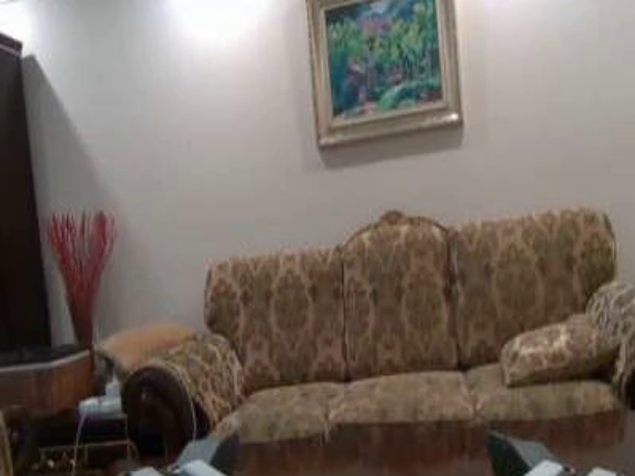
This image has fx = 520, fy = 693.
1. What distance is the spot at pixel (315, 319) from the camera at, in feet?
8.7 ft
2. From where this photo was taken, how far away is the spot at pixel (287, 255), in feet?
9.0 ft
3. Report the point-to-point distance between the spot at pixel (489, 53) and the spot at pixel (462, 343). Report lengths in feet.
3.9 ft
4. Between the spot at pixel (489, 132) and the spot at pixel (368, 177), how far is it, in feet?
2.2 ft
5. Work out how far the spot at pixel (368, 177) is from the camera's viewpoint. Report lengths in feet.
9.6 ft
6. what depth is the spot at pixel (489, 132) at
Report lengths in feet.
9.2 ft
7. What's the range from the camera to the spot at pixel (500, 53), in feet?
9.2 ft
